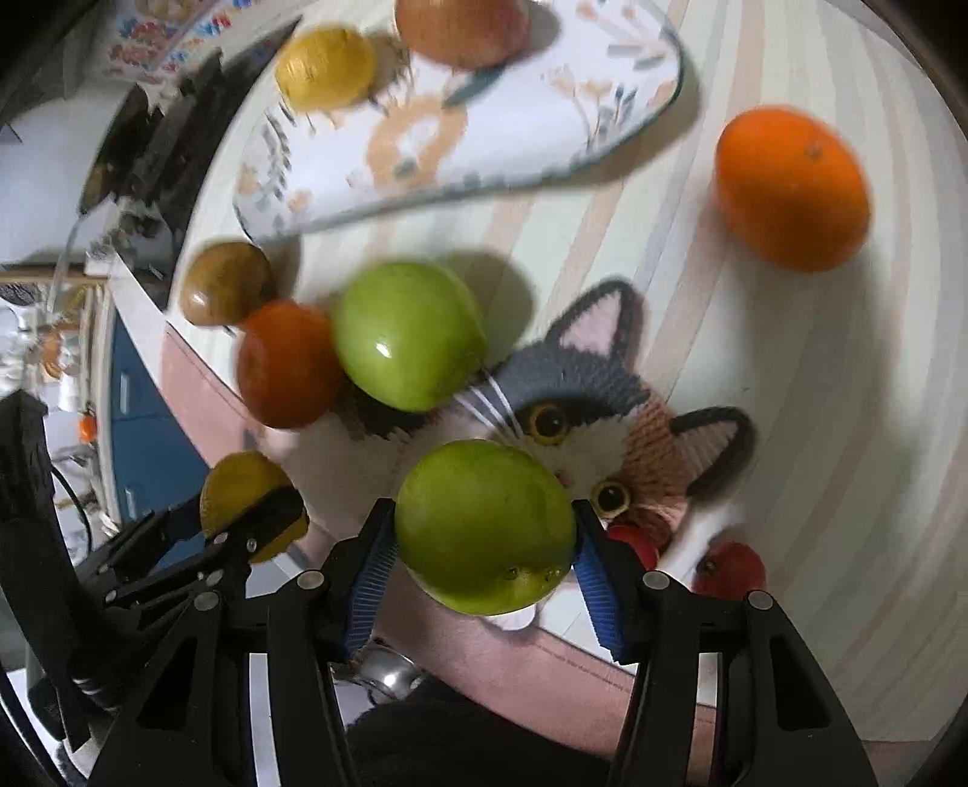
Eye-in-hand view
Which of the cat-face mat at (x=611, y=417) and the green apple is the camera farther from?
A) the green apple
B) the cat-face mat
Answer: B
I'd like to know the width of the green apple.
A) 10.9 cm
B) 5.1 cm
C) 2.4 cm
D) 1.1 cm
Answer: B
